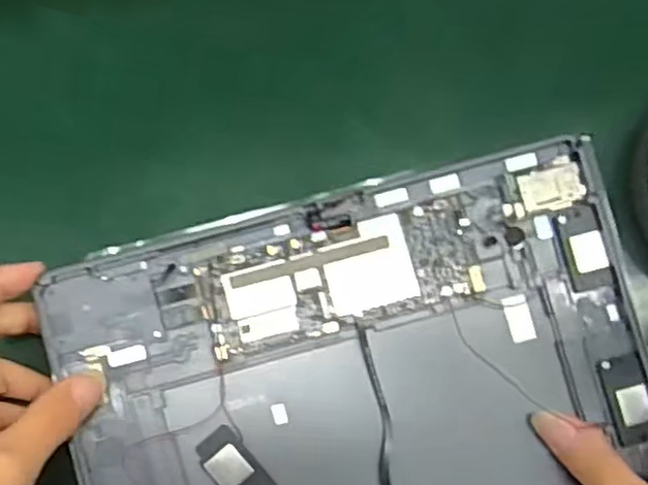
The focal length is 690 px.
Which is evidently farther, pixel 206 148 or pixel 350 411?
pixel 206 148

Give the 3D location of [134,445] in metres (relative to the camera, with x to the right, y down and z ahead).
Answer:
(-0.084, 0.089, 0.290)

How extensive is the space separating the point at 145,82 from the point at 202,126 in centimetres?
3.6

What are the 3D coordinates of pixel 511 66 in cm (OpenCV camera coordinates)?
(9.7, -9.0, 39.8)

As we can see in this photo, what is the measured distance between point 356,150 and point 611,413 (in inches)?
6.99

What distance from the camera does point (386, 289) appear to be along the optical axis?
318 mm

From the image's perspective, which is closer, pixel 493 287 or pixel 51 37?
pixel 493 287

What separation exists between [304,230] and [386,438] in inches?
3.95

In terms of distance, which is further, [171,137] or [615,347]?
[171,137]

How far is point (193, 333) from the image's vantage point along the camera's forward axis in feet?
0.99

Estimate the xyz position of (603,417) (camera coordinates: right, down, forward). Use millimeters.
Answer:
(125, 80, 315)

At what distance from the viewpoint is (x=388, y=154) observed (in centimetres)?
37.8

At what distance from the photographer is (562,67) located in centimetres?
39.6

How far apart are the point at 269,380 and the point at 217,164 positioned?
0.406ft

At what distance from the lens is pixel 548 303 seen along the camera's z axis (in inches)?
12.78

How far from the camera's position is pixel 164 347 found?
0.986ft

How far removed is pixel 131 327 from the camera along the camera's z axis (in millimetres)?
300

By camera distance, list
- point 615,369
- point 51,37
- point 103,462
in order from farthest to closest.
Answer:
1. point 51,37
2. point 615,369
3. point 103,462

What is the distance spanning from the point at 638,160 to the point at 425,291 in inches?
5.33

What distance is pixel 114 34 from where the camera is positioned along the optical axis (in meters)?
0.36

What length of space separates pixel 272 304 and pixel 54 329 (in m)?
0.10

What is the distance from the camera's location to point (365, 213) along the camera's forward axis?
32.4cm

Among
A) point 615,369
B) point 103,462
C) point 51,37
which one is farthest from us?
point 51,37
